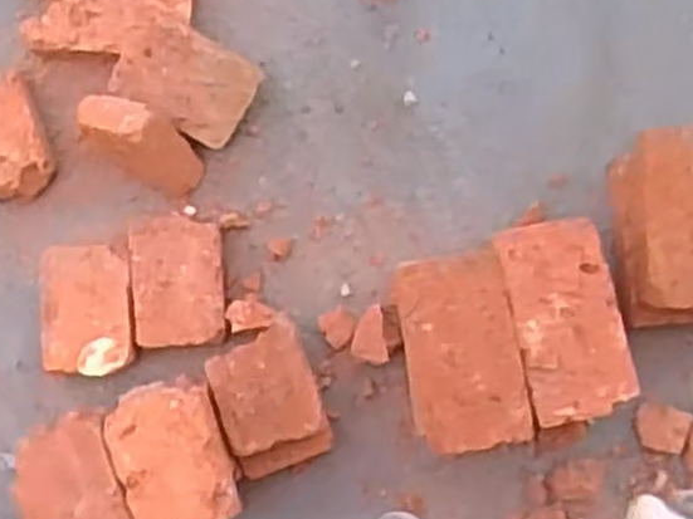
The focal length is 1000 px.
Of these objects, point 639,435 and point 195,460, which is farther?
point 639,435

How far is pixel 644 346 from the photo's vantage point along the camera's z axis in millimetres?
1146

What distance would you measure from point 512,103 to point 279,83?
0.277 m

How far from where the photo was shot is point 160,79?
3.590 ft

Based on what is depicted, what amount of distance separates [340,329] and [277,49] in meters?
0.347

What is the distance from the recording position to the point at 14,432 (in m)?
1.147

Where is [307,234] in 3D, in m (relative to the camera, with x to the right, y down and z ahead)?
(-0.046, -0.030, 1.177)

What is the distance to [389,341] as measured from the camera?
3.695ft

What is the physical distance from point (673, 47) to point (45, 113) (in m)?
0.745

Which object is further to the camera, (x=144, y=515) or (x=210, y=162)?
(x=210, y=162)

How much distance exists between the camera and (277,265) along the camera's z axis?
1159 millimetres

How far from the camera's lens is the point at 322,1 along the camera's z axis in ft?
3.910

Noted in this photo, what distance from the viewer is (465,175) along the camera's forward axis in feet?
3.848

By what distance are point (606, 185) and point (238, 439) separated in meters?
0.502

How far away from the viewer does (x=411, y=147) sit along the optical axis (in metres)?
1.185

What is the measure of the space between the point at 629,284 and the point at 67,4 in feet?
2.343

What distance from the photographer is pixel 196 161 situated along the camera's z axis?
1151mm

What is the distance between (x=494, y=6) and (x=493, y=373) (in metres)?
0.446

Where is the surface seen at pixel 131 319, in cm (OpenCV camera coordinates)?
(-24.2, 6.8, 111.2)

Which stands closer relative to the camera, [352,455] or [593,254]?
[593,254]

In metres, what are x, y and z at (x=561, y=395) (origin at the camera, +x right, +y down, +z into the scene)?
(0.214, 0.135, 1.017)
